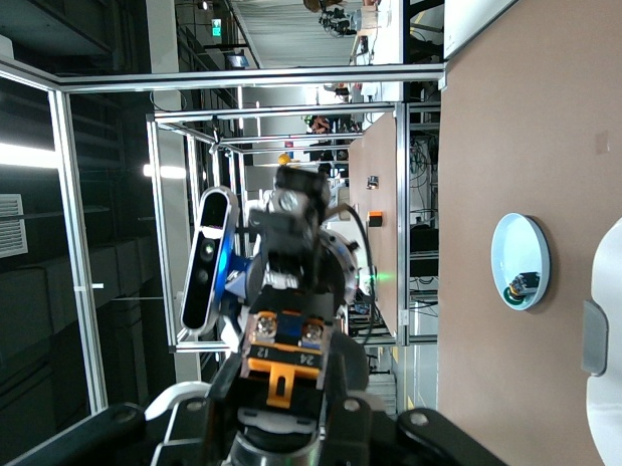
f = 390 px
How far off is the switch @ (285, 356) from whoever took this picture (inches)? 5.4 in
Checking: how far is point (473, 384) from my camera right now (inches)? 40.2 in
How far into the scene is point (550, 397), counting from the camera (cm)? 67.9 cm
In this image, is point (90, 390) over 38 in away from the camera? yes
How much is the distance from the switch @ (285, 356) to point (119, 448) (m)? 0.056 m
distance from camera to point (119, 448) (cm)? 10.1 cm
